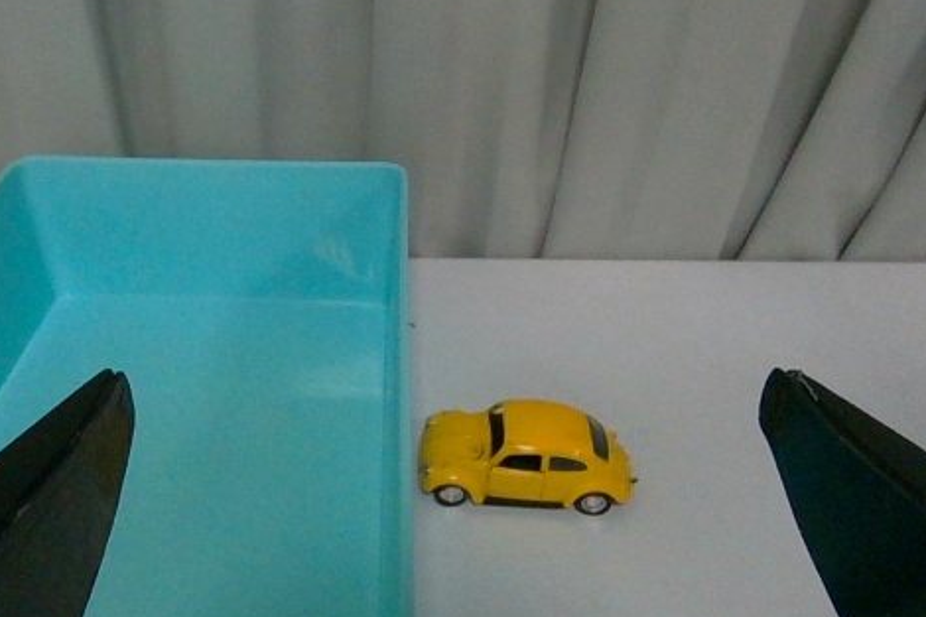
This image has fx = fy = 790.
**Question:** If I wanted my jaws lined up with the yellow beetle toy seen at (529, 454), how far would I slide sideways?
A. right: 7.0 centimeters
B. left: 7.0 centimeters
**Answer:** A

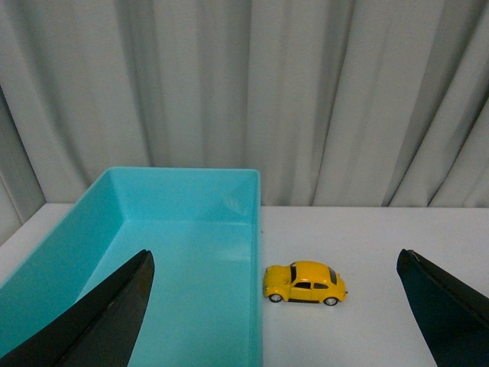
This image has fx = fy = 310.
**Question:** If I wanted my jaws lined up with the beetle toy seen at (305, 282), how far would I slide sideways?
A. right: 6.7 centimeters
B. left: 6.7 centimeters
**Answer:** A

